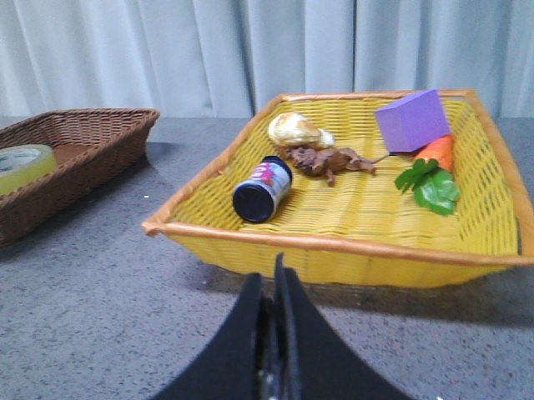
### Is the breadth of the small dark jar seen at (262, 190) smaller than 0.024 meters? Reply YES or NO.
NO

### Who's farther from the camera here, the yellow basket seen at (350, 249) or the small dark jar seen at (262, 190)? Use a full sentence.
Of the two, the yellow basket seen at (350, 249) and the small dark jar seen at (262, 190), the farther is the small dark jar.

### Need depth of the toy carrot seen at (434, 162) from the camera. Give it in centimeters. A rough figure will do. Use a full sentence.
The toy carrot seen at (434, 162) sits 44 centimeters from the camera.

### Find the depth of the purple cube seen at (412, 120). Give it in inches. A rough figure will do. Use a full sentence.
The purple cube seen at (412, 120) lies at roughly 20 inches from the camera.

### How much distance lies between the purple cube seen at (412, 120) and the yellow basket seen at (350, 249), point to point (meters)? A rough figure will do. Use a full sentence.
The segment joining the purple cube seen at (412, 120) and the yellow basket seen at (350, 249) has a length of 0.28 meters.

